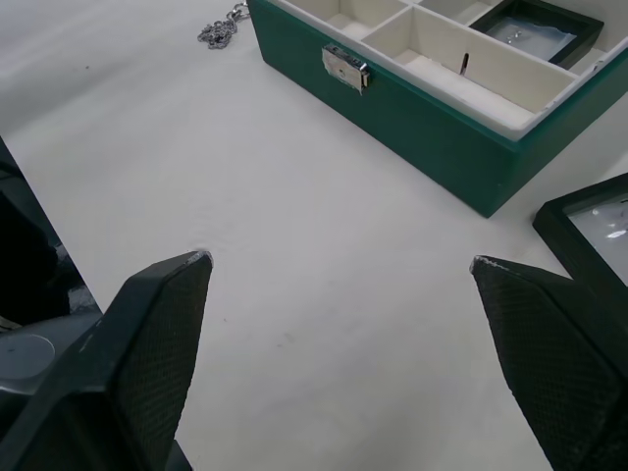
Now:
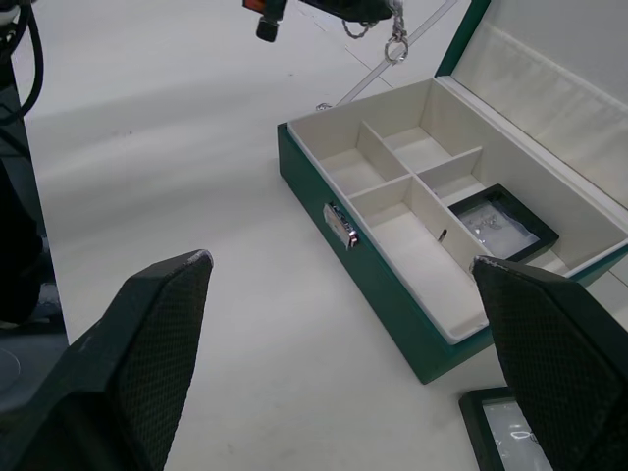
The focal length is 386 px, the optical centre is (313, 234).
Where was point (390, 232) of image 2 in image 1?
hidden
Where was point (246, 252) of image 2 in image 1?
[250, 145]
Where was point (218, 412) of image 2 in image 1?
[265, 305]
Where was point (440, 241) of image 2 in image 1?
[462, 74]
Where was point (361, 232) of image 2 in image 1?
[372, 63]
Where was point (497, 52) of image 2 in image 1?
out of view
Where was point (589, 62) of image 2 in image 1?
out of view
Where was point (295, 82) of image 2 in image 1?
out of view
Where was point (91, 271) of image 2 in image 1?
[89, 209]
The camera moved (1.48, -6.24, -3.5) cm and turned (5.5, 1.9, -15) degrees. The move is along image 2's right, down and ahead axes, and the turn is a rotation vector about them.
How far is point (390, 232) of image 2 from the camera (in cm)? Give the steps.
Same point in image 1: hidden, so can't triangulate
Estimated depth ≈ 31.9 cm
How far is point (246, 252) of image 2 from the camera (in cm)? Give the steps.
Same point in image 1: (250, 145)
Lens distortion: small
Without the rotation = (250, 145) rotated by (-5.5, -1.9, 15) degrees = (258, 168)
Parallax in y = 168 - 252 = -84 px
Pixels from centre = 168 - 234 = -66 px
Depth = (focal length · move down - pixels from centre · move ahead) / parallax = (386 · (-6.24) - (-66) · (-3.5)) / (-84) = (-2408.64 - 231) / (-84) = -2639.64 / (-84) = 31.4 cm
